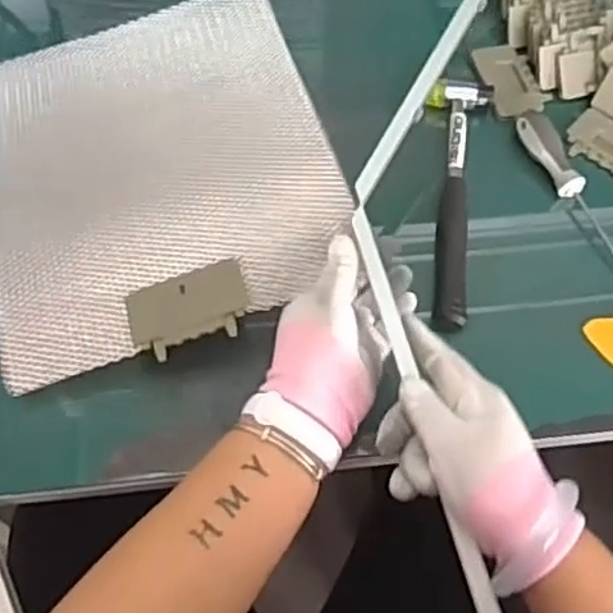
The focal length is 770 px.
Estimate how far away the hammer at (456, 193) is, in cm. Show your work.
Edges: (465, 84), (441, 331)
Physical span across the line of sight ≈ 21.0 cm
Span in the image = sqrt((465 - 441)^2 + (331 - 84)^2) = 248 px
Depth = focal length * physical span / span in the image = 770 * 21.0 / 248 = 65.2 cm
